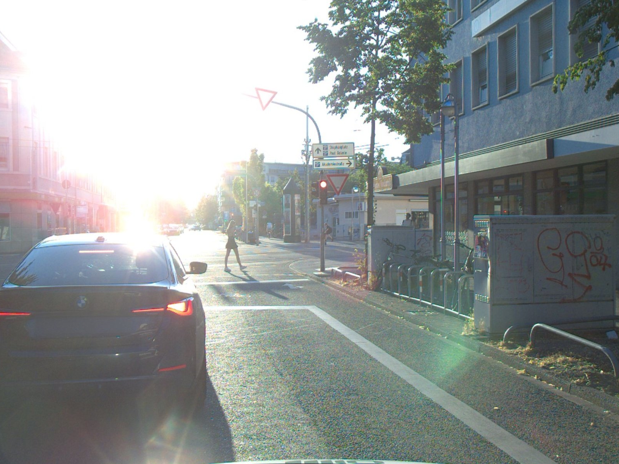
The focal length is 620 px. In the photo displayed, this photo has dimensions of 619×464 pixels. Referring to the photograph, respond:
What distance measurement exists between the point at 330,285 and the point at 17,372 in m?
13.2

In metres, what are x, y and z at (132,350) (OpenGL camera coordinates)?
(-1.28, -0.82, -4.50)

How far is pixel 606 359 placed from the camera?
22.3 ft

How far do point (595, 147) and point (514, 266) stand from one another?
4.46 metres

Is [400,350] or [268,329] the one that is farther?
[268,329]

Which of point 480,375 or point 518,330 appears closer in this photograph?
point 480,375

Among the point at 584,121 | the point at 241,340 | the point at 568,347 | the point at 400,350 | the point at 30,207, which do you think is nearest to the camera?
the point at 568,347

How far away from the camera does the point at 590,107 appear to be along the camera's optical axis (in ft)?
47.8

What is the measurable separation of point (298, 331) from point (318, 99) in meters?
8.27

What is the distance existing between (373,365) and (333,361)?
1.66 ft

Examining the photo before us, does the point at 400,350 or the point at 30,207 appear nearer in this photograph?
the point at 400,350

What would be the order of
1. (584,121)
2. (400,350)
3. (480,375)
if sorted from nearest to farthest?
(480,375) → (400,350) → (584,121)

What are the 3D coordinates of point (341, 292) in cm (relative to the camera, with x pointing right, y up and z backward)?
(80, -142, -1544)

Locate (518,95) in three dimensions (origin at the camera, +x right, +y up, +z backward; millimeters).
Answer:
(5898, 3658, -17646)

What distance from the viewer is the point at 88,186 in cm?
6273

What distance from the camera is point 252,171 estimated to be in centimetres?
5799

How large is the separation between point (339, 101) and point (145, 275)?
12.0 meters

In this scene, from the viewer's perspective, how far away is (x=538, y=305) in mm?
8984

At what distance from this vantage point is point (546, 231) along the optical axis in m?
8.99

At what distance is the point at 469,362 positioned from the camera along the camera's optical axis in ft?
24.3

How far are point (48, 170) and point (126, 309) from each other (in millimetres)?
44857

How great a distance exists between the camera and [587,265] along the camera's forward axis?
914cm

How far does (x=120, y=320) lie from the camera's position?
464 cm
